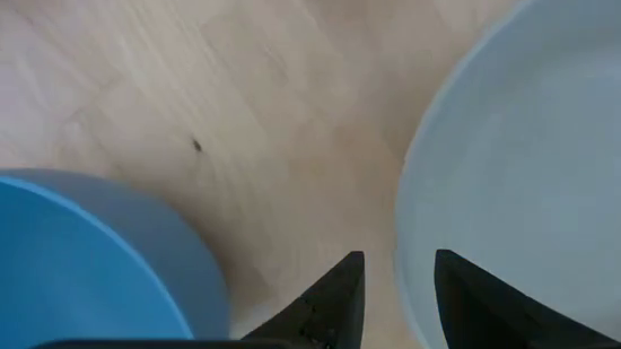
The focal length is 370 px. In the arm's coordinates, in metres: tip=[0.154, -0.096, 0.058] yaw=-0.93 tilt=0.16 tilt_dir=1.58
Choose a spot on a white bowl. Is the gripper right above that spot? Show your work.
White bowl: at (560, 184)
Going straight down, the gripper lands at: (402, 210)
Error right in the image ≈ 0.069 m
Error up in the image ≈ 0.012 m
Image right, in the arm's axes = (cos(yaw), sin(yaw)) = (cos(-0.93), sin(-0.93)) = (0.598, -0.802)
Image up, in the arm's axes = (-sin(yaw), cos(yaw)) = (0.802, 0.598)
Move = error right * image right + error up * image up = 0.069 * (0.598, -0.802) + 0.012 * (0.802, 0.598) = (0.051, -0.048) m
Target = tip + move = (0.154, -0.096) + (0.051, -0.048) = (0.205, -0.144) m
Distance to move = sqrt(0.051^2 + (-0.048)^2) = 0.070 m
Lined up (within 0.02 m)? 0.070 >= 0.02, so no
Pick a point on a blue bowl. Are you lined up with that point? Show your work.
Blue bowl: at (111, 273)
Going straight down, the gripper lands at: (402, 210)
Error right in the image ≈ -0.159 m
Error up in the image ≈ -0.045 m
Image right, in the arm's axes = (cos(yaw), sin(yaw)) = (cos(-0.93), sin(-0.93)) = (0.598, -0.802)
Image up, in the arm's axes = (-sin(yaw), cos(yaw)) = (0.802, 0.598)
Move = error right * image right + error up * image up = -0.159 * (0.598, -0.802) + (-0.045) * (0.802, 0.598) = (-0.131, 0.101) m
Target = tip + move = (0.154, -0.096) + (-0.131, 0.101) = (0.023, 0.005) m
Distance to move = sqrt((-0.131)^2 + 0.101^2) = 0.165 m
Lined up (within 0.02 m)? 0.165 >= 0.02, so no
